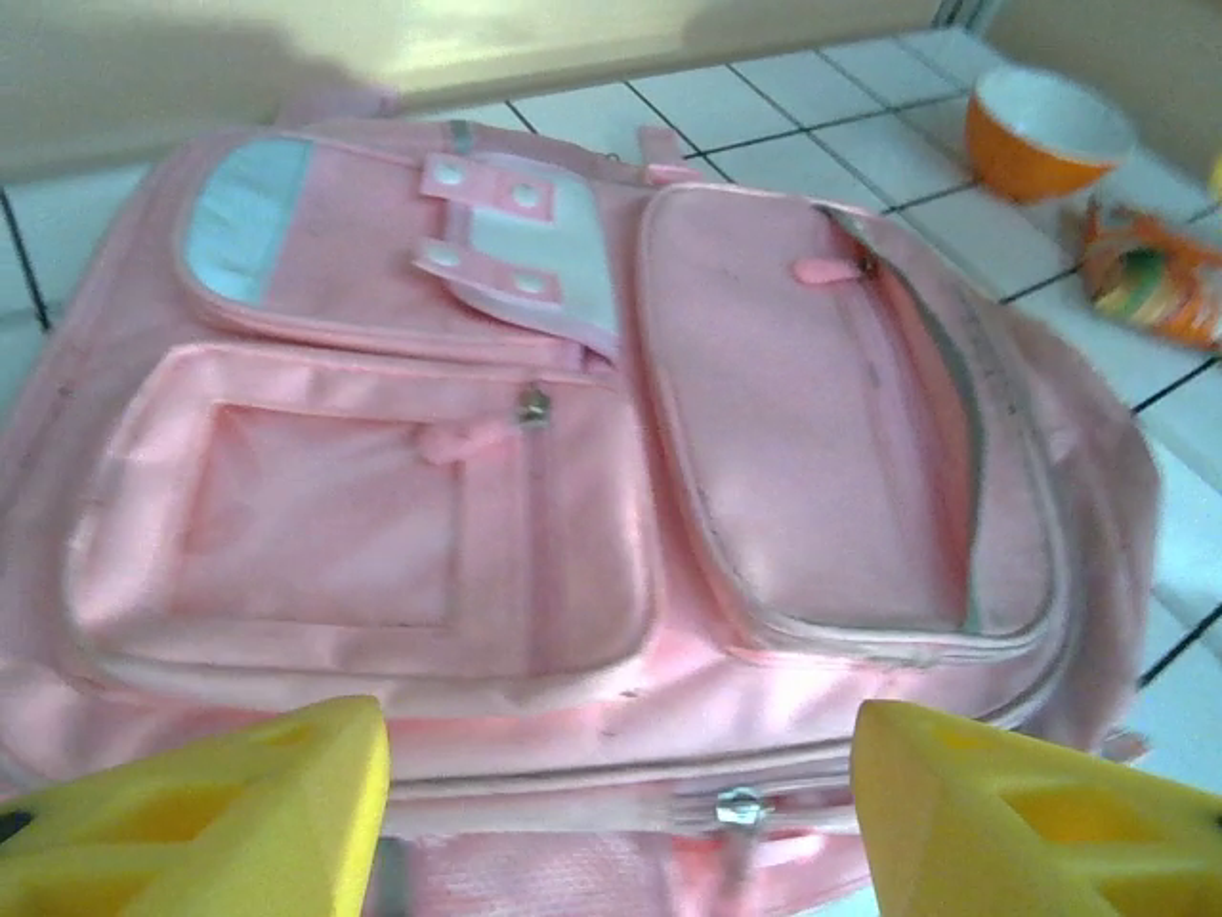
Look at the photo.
> What are the camera-frame x, y, z coordinates of the orange cup, in centimetres? The axes are x right, y down, z forward.
33.2, -26.1, 56.7
